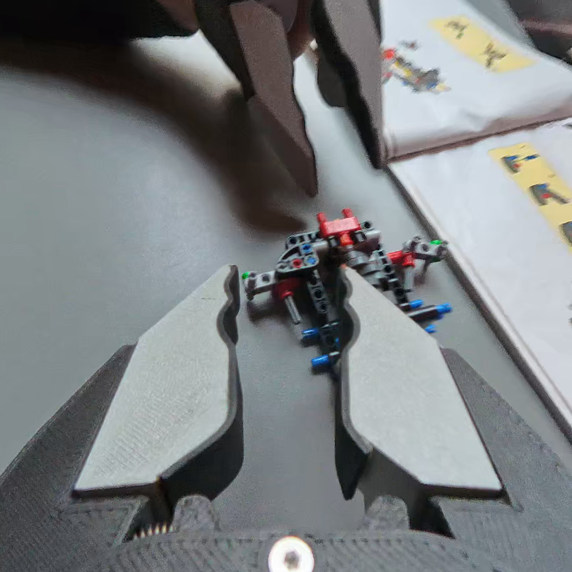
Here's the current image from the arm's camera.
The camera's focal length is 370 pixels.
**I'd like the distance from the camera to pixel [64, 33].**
Along the camera's viewing axis, pixel [64, 33] is 30.7cm out.

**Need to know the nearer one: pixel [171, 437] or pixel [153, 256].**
Between pixel [171, 437] and pixel [153, 256], the one closer to the camera is pixel [171, 437].

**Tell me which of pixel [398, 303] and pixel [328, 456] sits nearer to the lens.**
In the comparison between pixel [398, 303] and pixel [328, 456], the closer to the camera is pixel [328, 456].

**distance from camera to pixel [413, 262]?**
Seen from the camera, pixel [413, 262] lies at a depth of 21.7cm.

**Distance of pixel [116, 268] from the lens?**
The range from the camera to pixel [116, 268] is 21.5cm.

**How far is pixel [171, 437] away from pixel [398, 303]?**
The Euclidean distance from pixel [171, 437] to pixel [398, 303] measures 16.4cm.

